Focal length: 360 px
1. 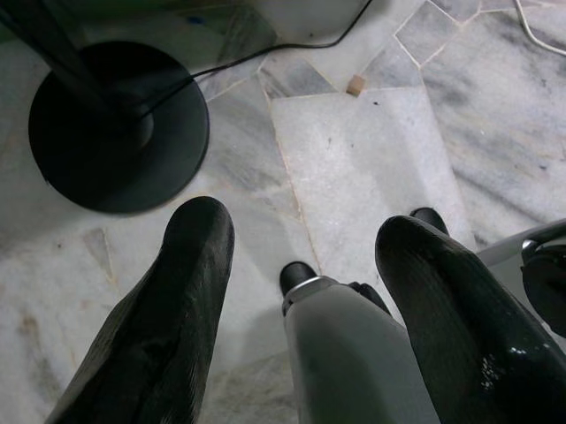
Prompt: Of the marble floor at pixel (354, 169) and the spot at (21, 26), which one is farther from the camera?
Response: The marble floor at pixel (354, 169).

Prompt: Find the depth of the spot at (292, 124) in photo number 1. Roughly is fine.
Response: 26 inches.

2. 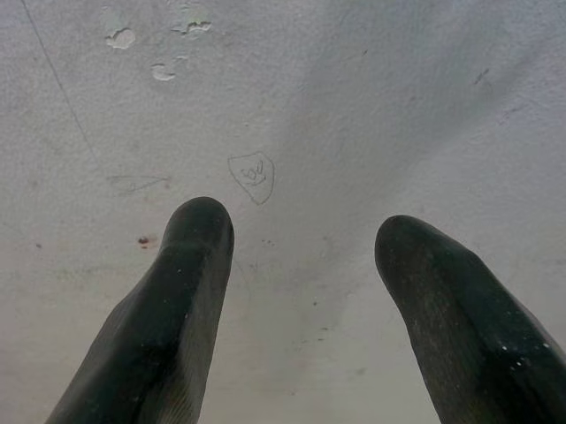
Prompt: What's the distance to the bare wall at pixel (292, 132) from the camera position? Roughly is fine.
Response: 9 inches.

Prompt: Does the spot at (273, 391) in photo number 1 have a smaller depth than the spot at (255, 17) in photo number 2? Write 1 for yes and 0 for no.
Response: 0

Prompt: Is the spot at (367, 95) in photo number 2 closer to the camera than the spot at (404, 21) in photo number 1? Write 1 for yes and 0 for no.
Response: 1

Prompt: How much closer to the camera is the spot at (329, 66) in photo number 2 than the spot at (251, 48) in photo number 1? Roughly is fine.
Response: 18 inches.

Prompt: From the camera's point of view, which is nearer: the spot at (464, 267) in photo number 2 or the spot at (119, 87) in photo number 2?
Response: The spot at (464, 267) in photo number 2.

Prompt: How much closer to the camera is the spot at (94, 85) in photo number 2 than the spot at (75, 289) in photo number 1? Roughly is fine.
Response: 16 inches.

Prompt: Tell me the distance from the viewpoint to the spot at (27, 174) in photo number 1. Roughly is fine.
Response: 24 inches.

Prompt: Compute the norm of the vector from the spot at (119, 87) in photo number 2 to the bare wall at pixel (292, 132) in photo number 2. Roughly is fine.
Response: 4 inches.

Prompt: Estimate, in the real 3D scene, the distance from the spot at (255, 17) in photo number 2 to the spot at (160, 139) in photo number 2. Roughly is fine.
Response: 4 inches.

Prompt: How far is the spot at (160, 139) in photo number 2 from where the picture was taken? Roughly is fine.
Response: 9 inches.

